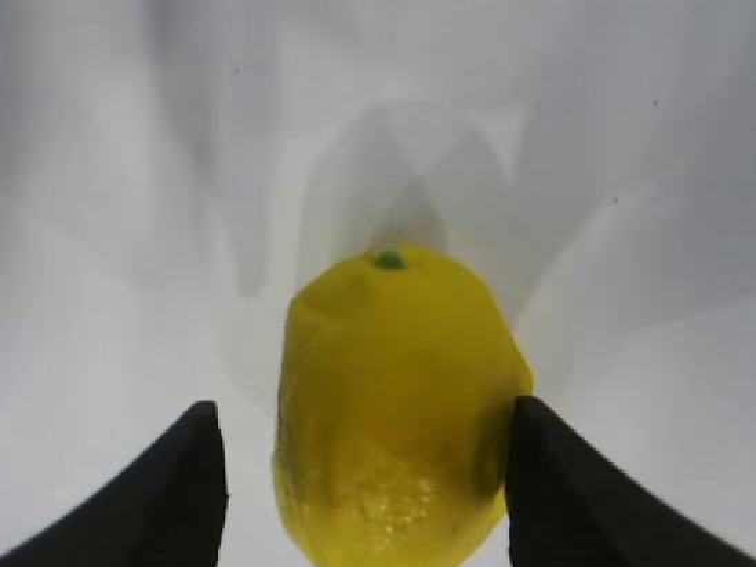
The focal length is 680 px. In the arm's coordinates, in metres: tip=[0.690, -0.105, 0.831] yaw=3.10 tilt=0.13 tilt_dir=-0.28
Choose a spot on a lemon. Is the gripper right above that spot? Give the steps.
Lemon: at (392, 428)
Going straight down, the gripper lands at: (360, 446)
Offset right in the image ≈ 0.007 m
Offset up in the image ≈ 0.007 m
Image right, in the arm's axes = (cos(yaw), sin(yaw)) = (cos(3.10), sin(3.10)) = (-0.999, 0.042)
Image up, in the arm's axes = (-sin(yaw), cos(yaw)) = (-0.042, -0.999)
Move = offset right × image right + offset up × image up = 0.007 × (-0.999, 0.042) + 0.007 × (-0.042, -0.999) = (-0.007, -0.007) m
Target = tip + move = (0.690, -0.105) + (-0.007, -0.007) = (0.683, -0.112) m
Distance to move = √((-0.007)² + (-0.007)²) = 0.010 m
Lined up (within 0.02 m)? 0.010 < 0.02, so yes
